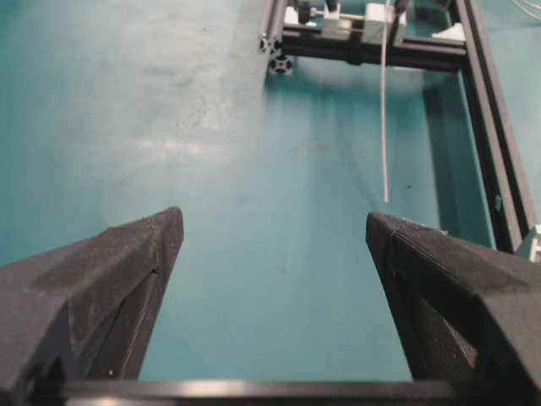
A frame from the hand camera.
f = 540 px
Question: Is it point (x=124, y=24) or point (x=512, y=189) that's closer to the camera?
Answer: Point (x=512, y=189)

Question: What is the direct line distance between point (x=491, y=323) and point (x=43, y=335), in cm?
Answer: 7.6 cm

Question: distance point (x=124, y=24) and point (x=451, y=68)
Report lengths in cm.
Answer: 29.4 cm

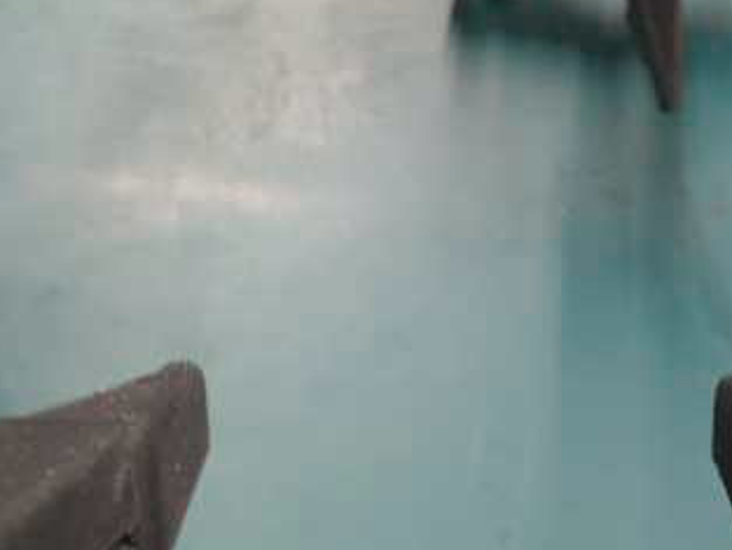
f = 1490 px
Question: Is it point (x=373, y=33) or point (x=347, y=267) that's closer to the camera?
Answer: Point (x=347, y=267)

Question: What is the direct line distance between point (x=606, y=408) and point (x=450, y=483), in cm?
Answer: 4.4 cm

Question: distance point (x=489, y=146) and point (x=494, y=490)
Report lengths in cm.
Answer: 11.5 cm

